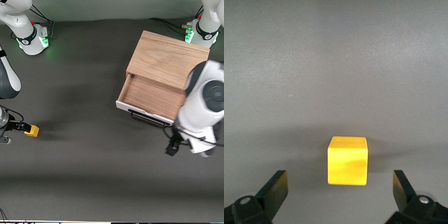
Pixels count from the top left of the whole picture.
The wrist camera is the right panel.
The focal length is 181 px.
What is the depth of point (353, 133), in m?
0.270
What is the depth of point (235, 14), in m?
0.249
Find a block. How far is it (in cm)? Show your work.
Pixel: (347, 160)
Endpoints: (347, 136), (347, 185)
Apparent span = 185 − 136 = 49 px
Actual span ≈ 6.6 cm
Depth = focal length × actual span ÷ apparent span = 181 × 6.6 ÷ 49 = 24.4 cm
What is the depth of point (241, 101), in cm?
26.8
